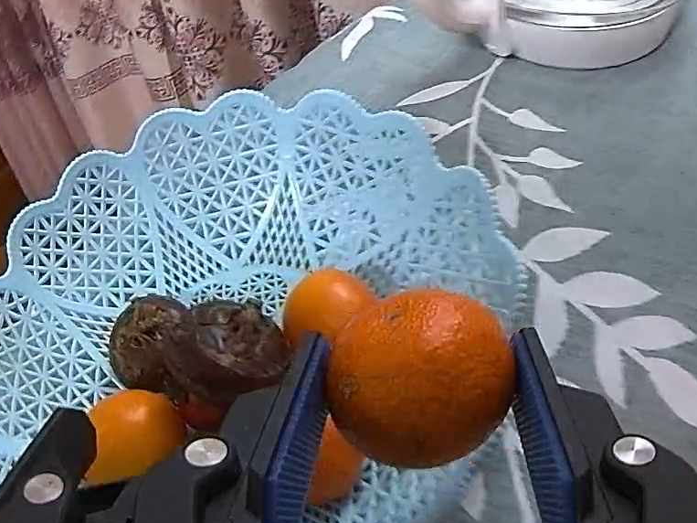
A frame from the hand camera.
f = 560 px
Left/right direction to push the light blue lattice fruit basket at pixel <234, 197> to the orange at pixel <422, 371>: right.
the light blue lattice fruit basket at pixel <234, 197> is the destination; in depth from the camera, the orange at pixel <422, 371> goes farther
The orange at pixel <422, 371> is the target; the vertical direction the light blue lattice fruit basket at pixel <234, 197> needs to travel in the image is down.
